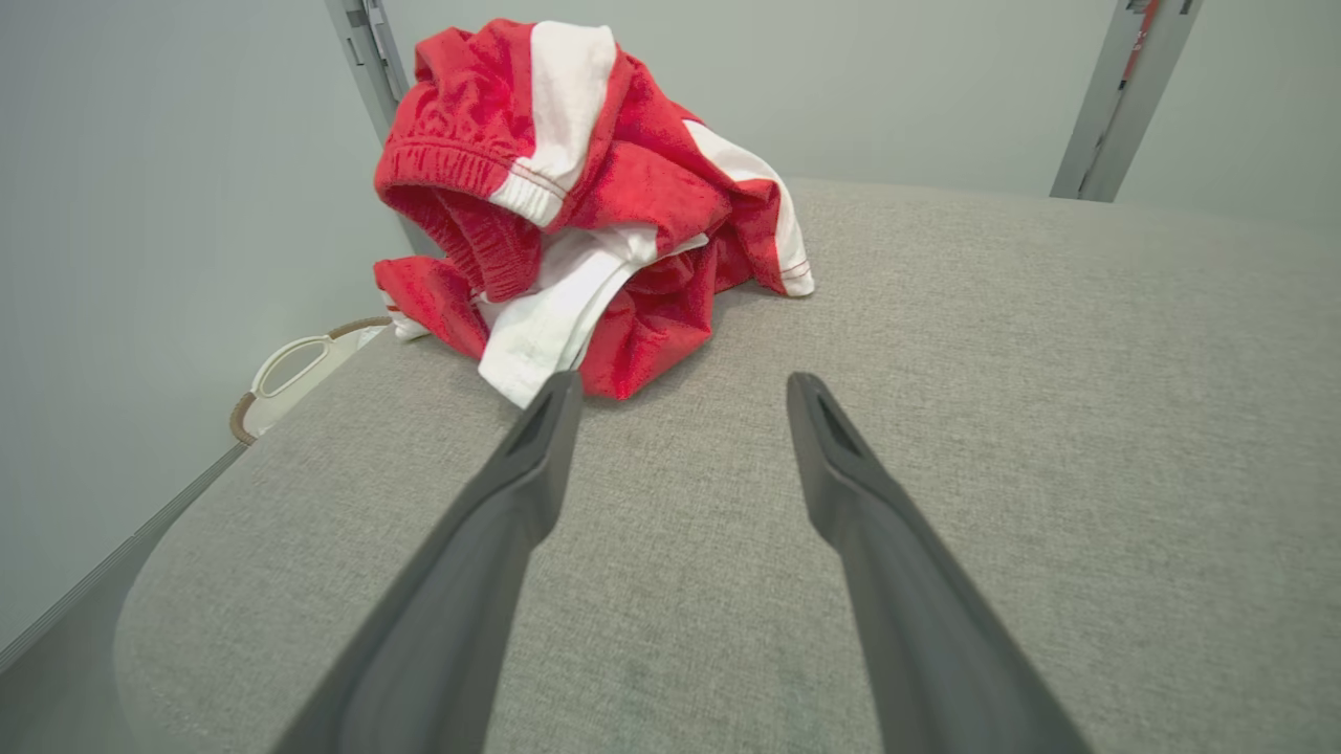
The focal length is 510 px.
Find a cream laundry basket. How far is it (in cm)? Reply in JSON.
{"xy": [267, 401], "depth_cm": 61.1}
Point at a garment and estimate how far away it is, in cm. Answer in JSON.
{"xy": [598, 211], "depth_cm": 20.8}
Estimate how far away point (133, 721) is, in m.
0.172
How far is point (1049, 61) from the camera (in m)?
0.547
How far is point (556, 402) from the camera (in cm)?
9.3
